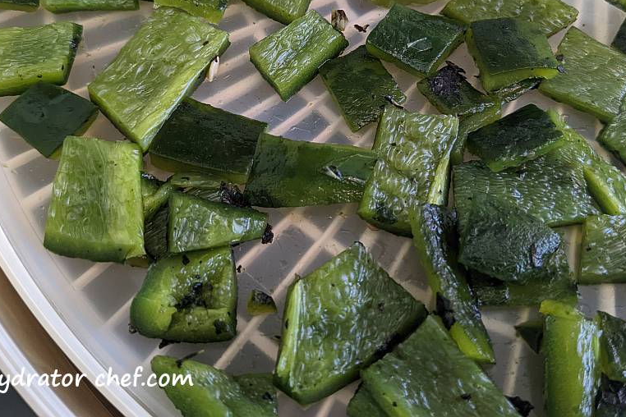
**0.5 inches wide hole, the roasted poblano pepper at (x=339, y=324) pass or not**
no

**Distance of the roasted poblano pepper at (x=339, y=324) from the lens? A rough figure will do.**
roughly 7 inches

